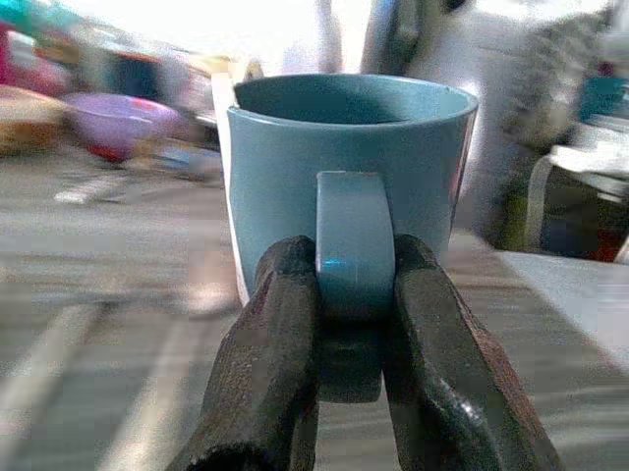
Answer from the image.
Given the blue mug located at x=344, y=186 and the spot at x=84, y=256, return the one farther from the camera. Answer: spot at x=84, y=256
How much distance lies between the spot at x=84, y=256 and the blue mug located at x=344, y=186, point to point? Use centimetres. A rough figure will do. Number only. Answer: 28
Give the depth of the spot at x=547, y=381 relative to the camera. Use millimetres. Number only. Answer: 253
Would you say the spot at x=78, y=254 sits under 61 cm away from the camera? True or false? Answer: True
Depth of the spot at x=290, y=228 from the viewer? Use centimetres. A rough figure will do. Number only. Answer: 10
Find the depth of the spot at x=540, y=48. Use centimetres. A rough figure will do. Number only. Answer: 64
